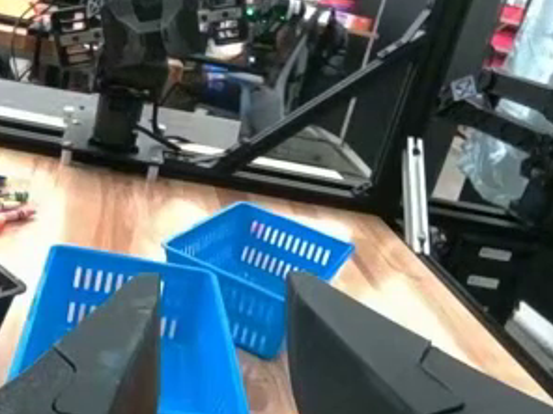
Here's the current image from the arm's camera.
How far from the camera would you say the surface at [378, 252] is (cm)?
71.4 cm.
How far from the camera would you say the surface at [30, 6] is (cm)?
184.5 cm.
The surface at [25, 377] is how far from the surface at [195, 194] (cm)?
66.4 cm.
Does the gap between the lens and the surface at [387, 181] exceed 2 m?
Nope.
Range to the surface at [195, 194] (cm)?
72.3 cm.
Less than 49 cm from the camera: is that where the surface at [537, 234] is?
Nope.
